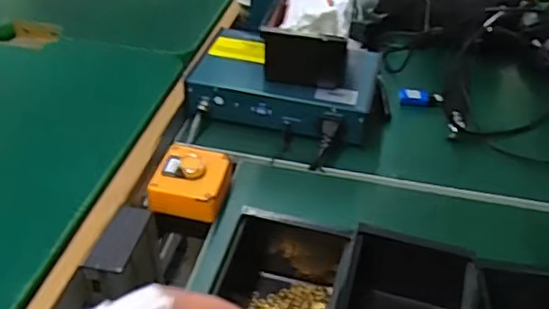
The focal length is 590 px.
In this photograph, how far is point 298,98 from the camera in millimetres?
730

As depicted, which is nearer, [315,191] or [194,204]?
[194,204]

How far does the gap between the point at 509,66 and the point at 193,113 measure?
51.5cm

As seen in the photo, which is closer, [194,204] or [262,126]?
[194,204]

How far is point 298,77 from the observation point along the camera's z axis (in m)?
0.74

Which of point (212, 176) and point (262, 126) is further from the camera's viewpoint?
point (262, 126)

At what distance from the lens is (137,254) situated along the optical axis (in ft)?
1.87

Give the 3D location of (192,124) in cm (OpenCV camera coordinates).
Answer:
(-10.4, -3.7, 74.6)

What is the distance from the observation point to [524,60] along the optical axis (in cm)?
91.7

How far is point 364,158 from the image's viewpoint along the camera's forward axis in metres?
0.72

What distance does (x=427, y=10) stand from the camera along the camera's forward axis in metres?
0.90

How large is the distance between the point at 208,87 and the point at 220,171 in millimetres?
140

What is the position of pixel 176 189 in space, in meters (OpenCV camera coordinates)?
(-0.102, 0.037, 0.617)

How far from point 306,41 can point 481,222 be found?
292mm

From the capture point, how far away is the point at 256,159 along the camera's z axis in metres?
0.71

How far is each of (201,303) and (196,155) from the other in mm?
385

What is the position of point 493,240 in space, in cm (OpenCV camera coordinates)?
(23.8, 9.4, 63.6)

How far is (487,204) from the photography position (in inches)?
25.44

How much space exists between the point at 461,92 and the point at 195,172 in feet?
1.29

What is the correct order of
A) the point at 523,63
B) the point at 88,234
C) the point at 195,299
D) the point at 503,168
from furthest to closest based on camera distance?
the point at 523,63, the point at 503,168, the point at 88,234, the point at 195,299

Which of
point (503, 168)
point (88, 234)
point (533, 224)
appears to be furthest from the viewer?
point (503, 168)

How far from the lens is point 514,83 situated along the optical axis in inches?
36.16

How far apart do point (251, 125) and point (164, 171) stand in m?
0.15
